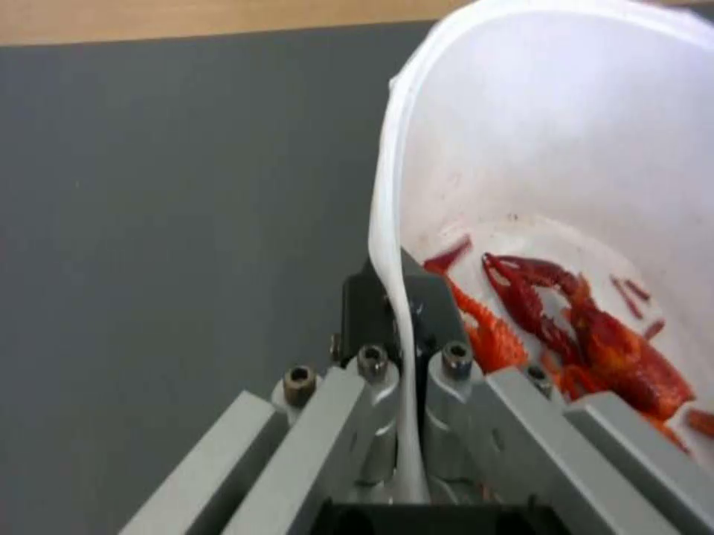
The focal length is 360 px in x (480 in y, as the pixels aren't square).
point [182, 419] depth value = 16.8 centimetres
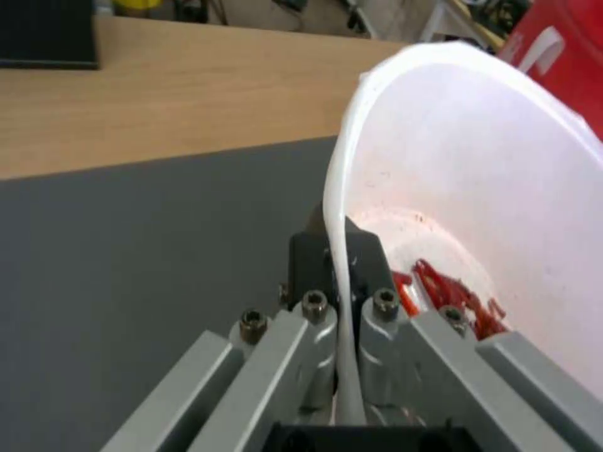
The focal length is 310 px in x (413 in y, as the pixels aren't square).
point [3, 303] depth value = 26.5 centimetres
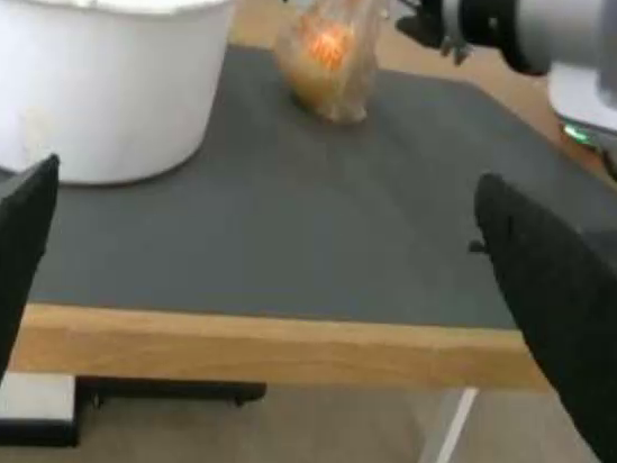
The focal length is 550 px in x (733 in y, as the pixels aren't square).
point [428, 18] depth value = 43.7 centimetres
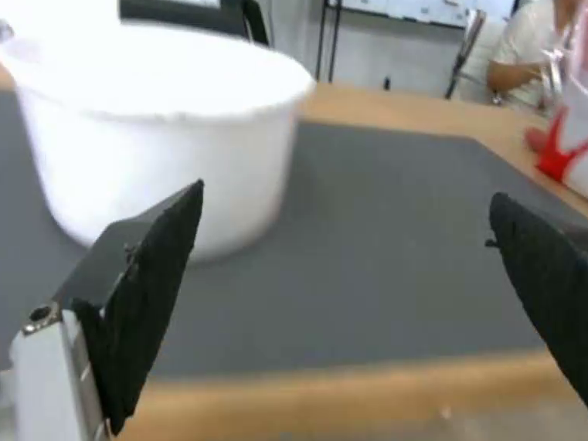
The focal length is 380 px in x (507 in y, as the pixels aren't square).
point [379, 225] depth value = 37.2 centimetres
